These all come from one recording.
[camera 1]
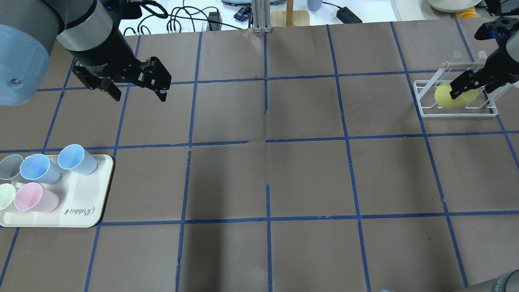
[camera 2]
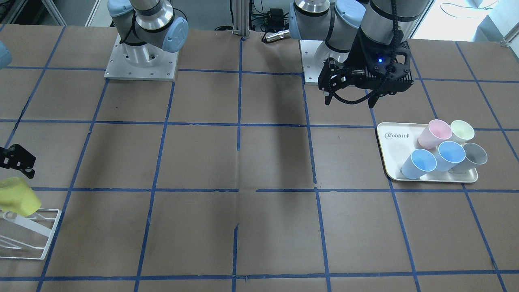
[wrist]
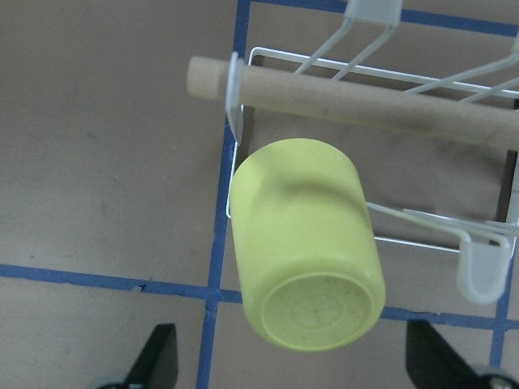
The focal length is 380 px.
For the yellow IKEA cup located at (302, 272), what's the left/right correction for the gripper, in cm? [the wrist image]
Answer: right 0.3 centimetres
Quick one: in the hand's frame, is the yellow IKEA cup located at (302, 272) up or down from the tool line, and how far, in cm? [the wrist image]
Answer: up 3.1 centimetres
